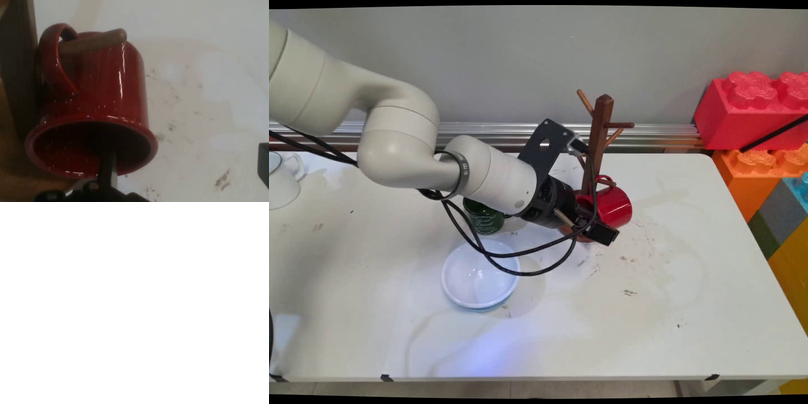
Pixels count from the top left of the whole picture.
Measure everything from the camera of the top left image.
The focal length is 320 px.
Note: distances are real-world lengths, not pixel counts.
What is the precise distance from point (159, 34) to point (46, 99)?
23.2cm

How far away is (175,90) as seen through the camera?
39.1cm

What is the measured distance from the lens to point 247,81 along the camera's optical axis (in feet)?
1.383

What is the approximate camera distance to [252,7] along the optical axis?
49.6cm

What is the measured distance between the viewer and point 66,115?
0.217 m

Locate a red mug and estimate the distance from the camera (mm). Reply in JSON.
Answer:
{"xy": [99, 92], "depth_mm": 228}

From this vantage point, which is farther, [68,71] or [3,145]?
[3,145]

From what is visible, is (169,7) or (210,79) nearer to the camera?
(210,79)

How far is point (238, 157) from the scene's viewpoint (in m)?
0.363

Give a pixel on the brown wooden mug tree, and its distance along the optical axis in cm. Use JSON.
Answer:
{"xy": [11, 55], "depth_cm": 21.8}

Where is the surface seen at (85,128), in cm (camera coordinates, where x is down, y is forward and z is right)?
(2.7, 31.0, -4.8)

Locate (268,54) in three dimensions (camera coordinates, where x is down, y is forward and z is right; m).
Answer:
(-0.065, 0.454, 0.185)

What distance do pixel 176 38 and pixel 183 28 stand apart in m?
0.022

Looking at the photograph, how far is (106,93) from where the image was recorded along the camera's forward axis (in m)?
0.229

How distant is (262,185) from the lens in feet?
1.157

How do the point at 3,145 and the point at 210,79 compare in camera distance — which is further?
the point at 210,79

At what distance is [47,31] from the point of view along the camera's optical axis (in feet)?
0.718

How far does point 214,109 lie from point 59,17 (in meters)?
0.224

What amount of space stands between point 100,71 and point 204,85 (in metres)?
0.200
